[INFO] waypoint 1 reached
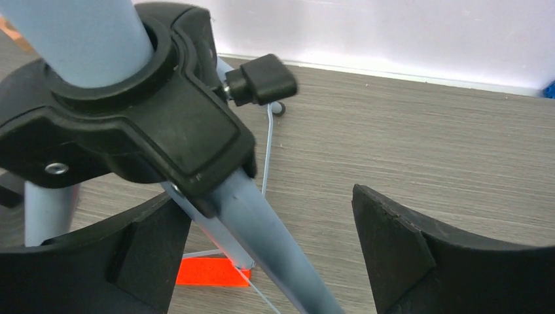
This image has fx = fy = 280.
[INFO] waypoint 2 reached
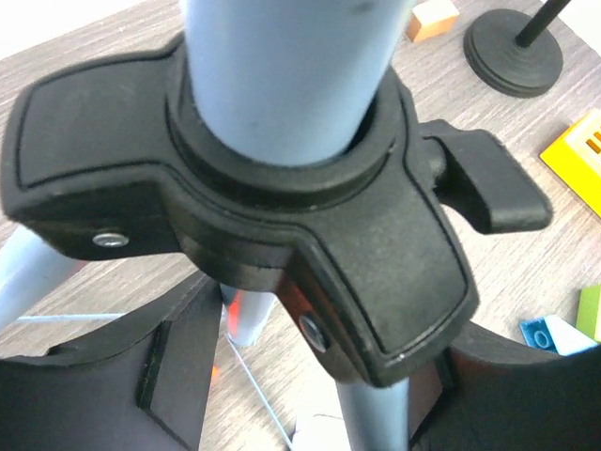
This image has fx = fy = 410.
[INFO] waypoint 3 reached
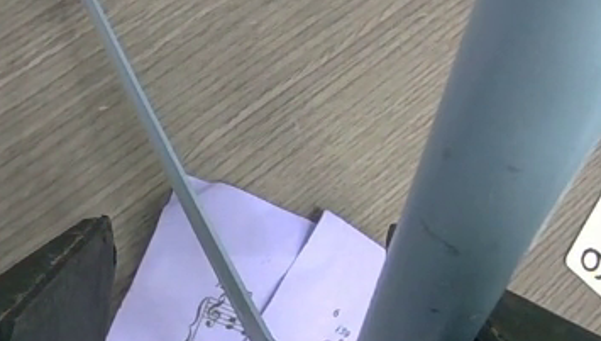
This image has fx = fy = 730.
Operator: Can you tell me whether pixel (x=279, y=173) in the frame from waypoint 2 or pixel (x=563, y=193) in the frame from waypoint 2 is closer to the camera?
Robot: pixel (x=279, y=173) in the frame from waypoint 2
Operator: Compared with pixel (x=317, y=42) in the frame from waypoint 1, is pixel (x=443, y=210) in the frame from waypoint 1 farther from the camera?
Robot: no
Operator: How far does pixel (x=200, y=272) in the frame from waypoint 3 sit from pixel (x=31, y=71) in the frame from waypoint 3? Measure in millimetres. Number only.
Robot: 84
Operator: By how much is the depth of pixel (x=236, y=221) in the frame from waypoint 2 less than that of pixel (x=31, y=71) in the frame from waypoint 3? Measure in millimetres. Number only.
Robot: 162
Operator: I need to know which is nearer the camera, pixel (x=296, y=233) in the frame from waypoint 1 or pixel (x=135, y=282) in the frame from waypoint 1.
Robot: pixel (x=135, y=282) in the frame from waypoint 1
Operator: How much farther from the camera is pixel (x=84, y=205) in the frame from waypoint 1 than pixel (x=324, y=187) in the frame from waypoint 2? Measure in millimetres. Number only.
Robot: 269
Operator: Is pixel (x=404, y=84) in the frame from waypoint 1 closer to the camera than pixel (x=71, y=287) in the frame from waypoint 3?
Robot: no
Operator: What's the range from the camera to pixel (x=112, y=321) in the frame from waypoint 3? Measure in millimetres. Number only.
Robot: 228
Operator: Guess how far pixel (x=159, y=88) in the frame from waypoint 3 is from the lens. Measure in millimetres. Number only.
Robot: 239
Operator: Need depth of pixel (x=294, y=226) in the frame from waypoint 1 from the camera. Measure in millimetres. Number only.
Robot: 313
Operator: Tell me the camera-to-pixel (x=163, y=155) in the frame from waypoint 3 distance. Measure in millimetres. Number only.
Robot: 237
